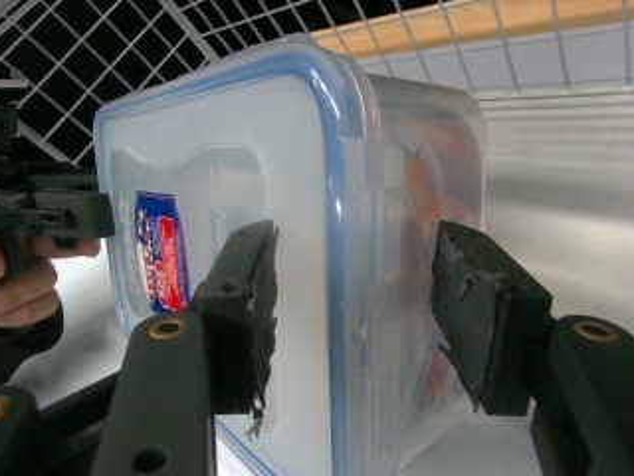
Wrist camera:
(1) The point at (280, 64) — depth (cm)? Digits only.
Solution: 9.1
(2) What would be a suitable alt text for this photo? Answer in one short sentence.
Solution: Black gripper jaws are positioned around the edge of a clear plastic food box with a blue-rimmed lid.
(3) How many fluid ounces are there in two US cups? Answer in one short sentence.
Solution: There are 16 US fluid ounces in two US cups.
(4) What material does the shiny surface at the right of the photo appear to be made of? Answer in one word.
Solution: Metal
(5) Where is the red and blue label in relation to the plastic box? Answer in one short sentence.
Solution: The red and blue label is on the lid of the plastic box.
